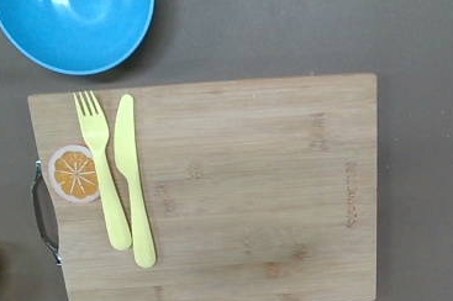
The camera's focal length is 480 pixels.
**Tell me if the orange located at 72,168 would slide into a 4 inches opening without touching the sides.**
Yes

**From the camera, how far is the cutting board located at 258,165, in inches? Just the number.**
18.4

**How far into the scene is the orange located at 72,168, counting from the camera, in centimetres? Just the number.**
46.1

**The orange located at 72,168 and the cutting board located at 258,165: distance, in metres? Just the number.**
0.180

